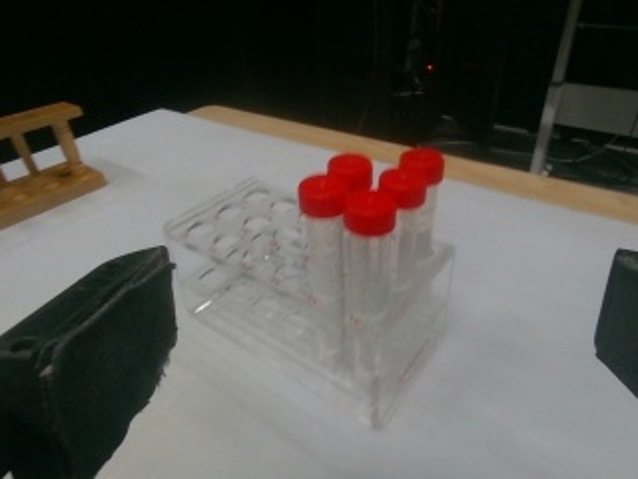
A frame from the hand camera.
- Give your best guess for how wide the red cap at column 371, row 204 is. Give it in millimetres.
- 19 mm
